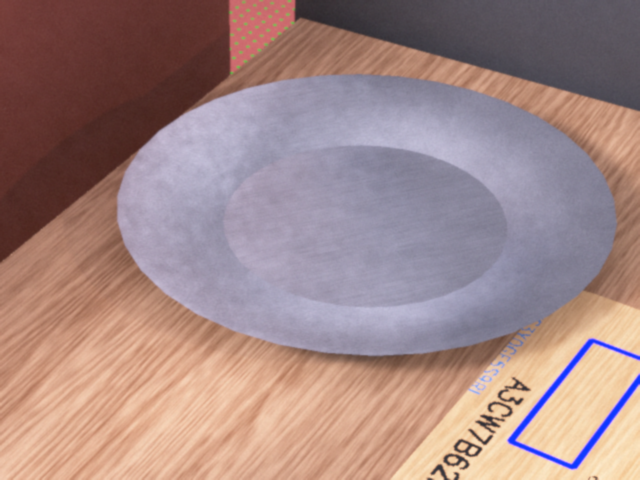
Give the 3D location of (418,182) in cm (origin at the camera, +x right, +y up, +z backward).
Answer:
(5.3, 3.1, -89.7)

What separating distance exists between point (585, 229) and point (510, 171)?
0.233ft

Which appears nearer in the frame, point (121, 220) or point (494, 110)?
point (121, 220)

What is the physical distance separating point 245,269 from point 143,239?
2.09 inches

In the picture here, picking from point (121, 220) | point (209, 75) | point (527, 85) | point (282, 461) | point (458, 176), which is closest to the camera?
point (282, 461)

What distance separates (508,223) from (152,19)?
0.924ft

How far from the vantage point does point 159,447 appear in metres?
0.729

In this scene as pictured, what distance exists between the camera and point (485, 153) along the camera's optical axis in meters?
0.913

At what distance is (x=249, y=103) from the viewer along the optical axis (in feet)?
3.079

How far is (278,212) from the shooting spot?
0.872 metres

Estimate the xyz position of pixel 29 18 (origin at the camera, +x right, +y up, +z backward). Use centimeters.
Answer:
(-15.8, 12.1, -90.4)

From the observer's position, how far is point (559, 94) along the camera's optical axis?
98.4 cm

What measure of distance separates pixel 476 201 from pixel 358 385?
161mm

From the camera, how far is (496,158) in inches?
35.75

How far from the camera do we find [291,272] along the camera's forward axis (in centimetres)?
82.9

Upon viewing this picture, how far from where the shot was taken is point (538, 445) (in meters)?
0.733

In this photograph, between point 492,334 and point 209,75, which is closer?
point 492,334
